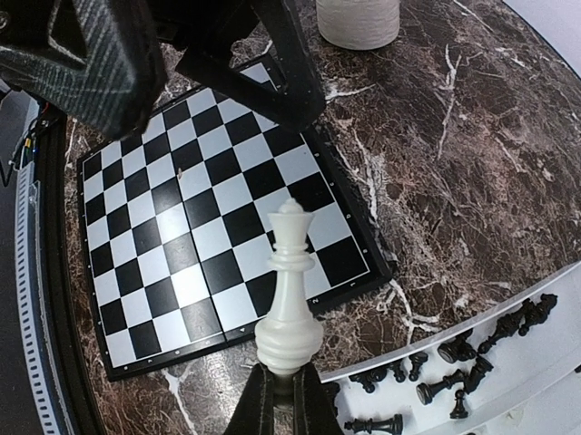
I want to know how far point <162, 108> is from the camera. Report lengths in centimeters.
33 centimetres
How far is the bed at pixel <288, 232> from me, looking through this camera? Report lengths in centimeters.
I can't tell, because I don't see any bed.
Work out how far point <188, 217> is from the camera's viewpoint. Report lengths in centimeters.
28 centimetres
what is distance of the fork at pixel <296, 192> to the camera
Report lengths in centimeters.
There isn't a fork in this view.
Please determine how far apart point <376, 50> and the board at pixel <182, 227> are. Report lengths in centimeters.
29 centimetres
